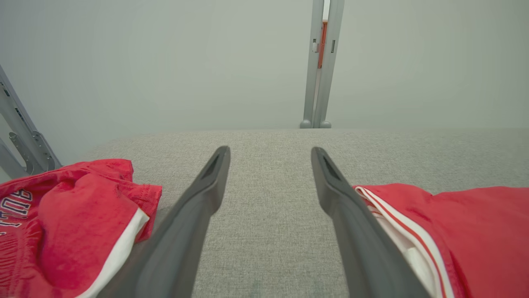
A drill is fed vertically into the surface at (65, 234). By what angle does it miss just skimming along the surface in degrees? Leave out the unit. 58
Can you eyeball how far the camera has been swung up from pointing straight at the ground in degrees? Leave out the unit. 57
